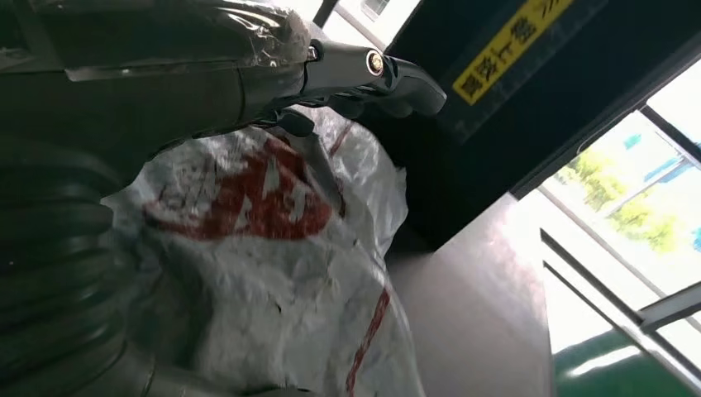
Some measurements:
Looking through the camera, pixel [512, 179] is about 29.9 cm away.
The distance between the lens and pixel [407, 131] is 31.7 cm.
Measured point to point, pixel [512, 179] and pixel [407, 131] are 9.6 cm apart.
